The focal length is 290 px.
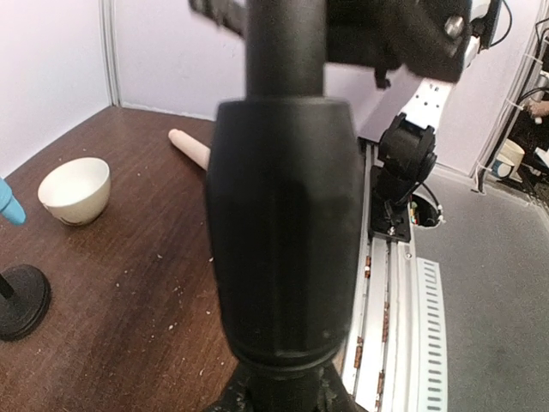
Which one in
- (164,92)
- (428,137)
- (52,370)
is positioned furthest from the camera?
(164,92)

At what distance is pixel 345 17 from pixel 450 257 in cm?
40.8

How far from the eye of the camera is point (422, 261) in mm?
391

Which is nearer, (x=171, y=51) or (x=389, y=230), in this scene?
(x=389, y=230)

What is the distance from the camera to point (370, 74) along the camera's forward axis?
547 millimetres

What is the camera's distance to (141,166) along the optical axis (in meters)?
0.484

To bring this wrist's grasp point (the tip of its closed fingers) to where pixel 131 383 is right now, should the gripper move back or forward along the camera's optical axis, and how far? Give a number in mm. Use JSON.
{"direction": "forward", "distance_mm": 132}

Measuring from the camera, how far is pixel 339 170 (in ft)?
0.137

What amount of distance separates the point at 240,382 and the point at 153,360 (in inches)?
9.51

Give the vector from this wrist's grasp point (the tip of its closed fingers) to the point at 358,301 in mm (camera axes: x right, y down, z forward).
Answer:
(94, 54, 243)

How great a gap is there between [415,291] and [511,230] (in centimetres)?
33.6

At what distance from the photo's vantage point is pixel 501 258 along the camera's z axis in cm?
40.9

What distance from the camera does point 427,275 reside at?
14.64 inches

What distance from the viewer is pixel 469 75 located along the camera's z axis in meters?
0.476

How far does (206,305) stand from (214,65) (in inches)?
22.34

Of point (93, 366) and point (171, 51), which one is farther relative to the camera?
point (171, 51)

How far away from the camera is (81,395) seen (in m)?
0.202

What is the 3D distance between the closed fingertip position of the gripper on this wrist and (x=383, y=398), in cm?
22.8

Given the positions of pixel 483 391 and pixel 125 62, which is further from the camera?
pixel 125 62

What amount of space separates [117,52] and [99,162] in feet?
1.638

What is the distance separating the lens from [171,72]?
2.159ft

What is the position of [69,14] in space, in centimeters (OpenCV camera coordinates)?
(-51.7, -48.7, 45.2)

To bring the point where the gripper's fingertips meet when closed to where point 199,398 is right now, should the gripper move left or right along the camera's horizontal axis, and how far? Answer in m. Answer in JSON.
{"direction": "left", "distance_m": 0.079}

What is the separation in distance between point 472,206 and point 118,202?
0.664 meters

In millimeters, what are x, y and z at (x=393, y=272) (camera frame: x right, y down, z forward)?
(153, 79, 370)

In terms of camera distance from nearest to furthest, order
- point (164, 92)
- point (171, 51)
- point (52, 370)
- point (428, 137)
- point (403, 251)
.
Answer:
point (52, 370)
point (428, 137)
point (403, 251)
point (171, 51)
point (164, 92)

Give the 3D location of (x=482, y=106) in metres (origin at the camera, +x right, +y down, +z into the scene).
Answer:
(0.446, -0.241, 0.505)
